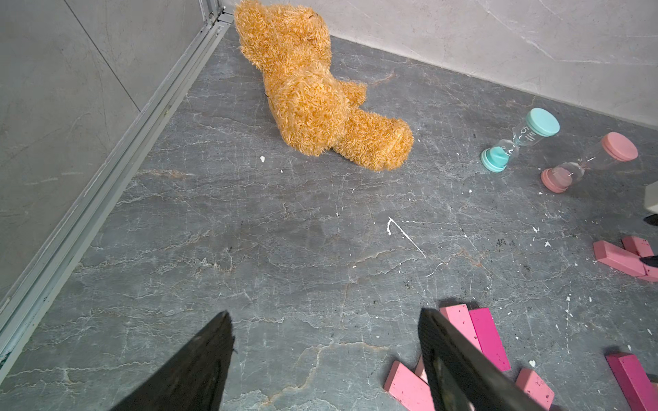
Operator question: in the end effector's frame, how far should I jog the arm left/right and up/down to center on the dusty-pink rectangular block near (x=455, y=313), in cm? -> right: 15.1 / down: 14.8
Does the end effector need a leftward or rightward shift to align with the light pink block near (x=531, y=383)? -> right
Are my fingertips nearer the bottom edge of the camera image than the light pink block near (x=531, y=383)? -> no
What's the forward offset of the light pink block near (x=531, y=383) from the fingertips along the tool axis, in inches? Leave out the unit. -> 2.9
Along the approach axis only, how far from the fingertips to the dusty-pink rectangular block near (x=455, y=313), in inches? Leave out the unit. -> 4.8
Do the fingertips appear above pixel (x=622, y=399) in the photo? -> yes
